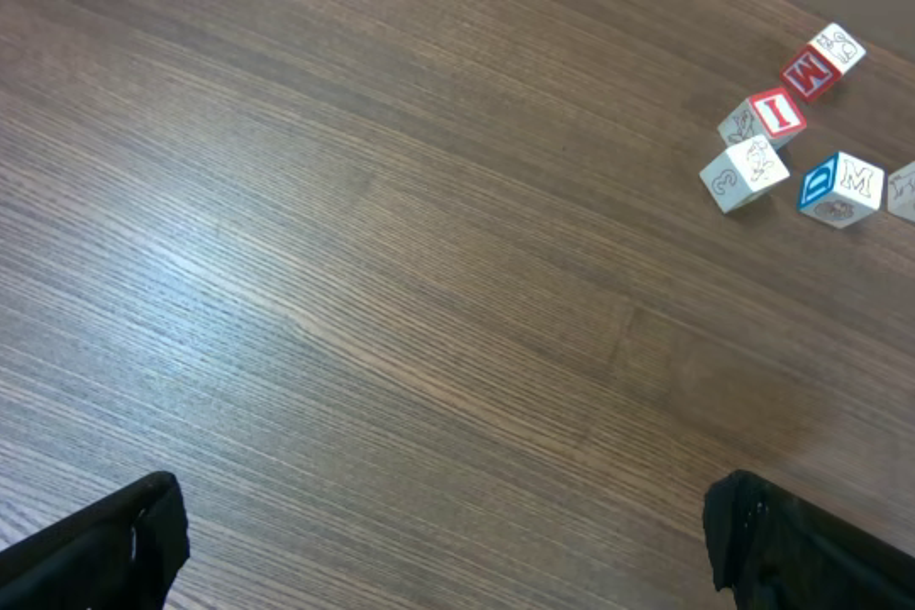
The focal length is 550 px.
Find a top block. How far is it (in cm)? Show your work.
Location: (832, 53)
Edges: (805, 46), (838, 78)
Size in pixels = sqrt((838 - 805)^2 + (78 - 46)^2) = 46 px
True size ≈ 3.0 cm
Depth = focal length * true size / size in pixels = 550 * 3.0 / 46 = 35.9 cm
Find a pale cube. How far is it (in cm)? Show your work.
Location: (746, 170)
Edges: (727, 148), (758, 195)
Size in pixels = sqrt((758 - 727)^2 + (195 - 148)^2) = 56 px
True size ≈ 3.2 cm
Depth = focal length * true size / size in pixels = 550 * 3.2 / 56 = 31.4 cm
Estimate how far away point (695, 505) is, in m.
0.282
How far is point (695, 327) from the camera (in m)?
0.313
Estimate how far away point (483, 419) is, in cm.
27.9
